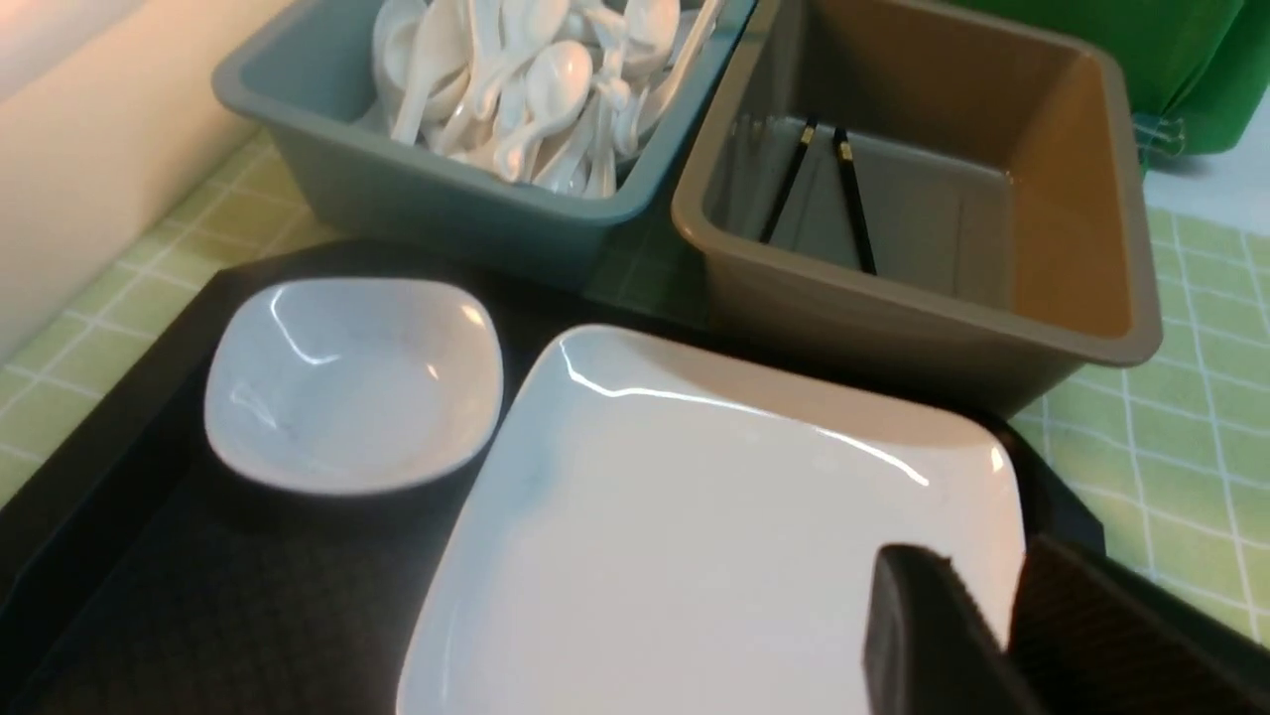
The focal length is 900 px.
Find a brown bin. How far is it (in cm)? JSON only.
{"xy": [976, 102], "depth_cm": 61.1}
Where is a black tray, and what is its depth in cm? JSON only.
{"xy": [213, 594], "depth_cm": 36.4}
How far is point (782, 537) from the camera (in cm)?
41.4
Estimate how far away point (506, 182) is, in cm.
42.2
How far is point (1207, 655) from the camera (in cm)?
7.6
